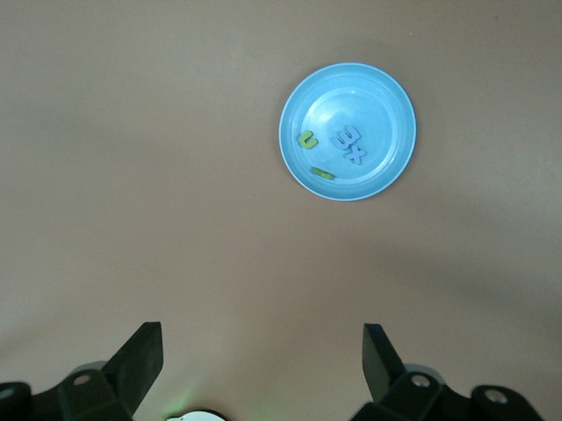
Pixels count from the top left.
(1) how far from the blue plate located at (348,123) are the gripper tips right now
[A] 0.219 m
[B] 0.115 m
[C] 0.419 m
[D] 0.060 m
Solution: C
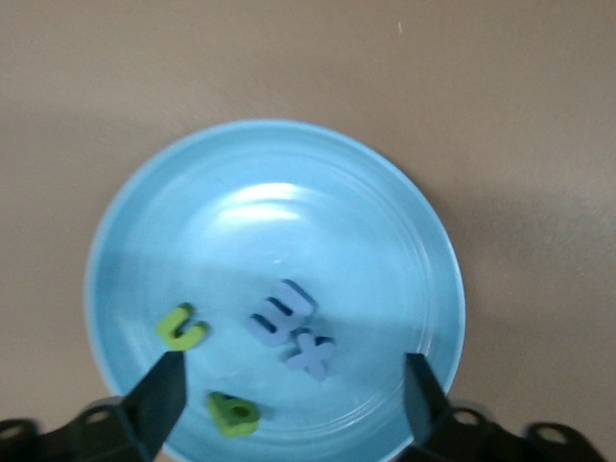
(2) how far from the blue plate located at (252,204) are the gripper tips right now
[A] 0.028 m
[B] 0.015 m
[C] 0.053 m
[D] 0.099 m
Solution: D
